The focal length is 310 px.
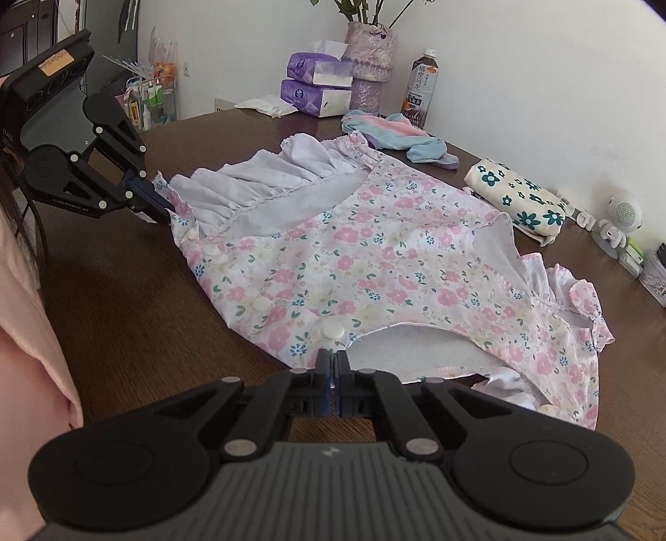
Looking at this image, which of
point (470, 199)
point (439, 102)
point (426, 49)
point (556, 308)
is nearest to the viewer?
point (556, 308)

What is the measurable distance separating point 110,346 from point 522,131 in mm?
772

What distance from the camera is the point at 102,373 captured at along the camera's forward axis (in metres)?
0.169

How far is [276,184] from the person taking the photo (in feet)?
1.153

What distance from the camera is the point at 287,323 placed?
21.3 centimetres

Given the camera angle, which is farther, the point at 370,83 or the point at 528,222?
the point at 370,83

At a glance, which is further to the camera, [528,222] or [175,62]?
[175,62]

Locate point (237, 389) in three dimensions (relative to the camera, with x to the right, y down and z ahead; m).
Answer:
(-0.027, 0.030, 0.081)

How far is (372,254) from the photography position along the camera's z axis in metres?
0.294

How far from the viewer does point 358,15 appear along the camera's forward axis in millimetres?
528

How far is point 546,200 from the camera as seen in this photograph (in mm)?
391

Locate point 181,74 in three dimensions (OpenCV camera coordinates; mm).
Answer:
(-874, -1198, 1346)

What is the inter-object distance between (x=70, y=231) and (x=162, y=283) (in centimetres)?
17.4

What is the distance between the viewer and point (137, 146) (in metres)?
0.223

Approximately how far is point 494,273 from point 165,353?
1.055 ft

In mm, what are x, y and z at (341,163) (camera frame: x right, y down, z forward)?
(12, -162, 407)

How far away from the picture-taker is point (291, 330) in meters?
0.208

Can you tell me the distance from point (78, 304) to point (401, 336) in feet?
0.906

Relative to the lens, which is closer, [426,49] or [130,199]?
[130,199]

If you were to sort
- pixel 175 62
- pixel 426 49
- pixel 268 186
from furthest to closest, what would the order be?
1. pixel 175 62
2. pixel 426 49
3. pixel 268 186

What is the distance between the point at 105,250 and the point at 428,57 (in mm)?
709

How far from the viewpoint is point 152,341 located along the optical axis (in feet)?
0.651

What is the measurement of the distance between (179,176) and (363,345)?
0.949ft
